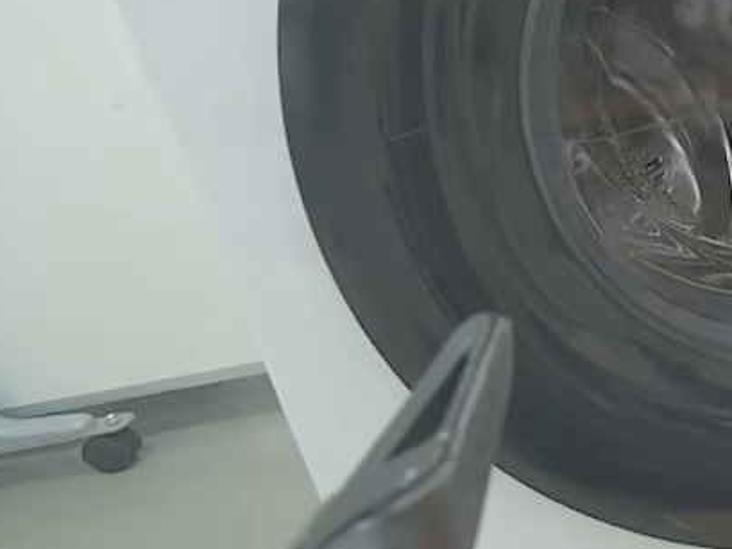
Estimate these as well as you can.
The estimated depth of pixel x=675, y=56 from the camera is 16.2 inches.
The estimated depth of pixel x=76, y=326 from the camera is 50.2 inches.
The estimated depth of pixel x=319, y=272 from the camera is 18.0 inches.
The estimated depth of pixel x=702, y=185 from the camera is 17.2 inches.
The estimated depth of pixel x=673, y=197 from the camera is 17.3 inches.
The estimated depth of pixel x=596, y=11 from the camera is 15.6 inches.
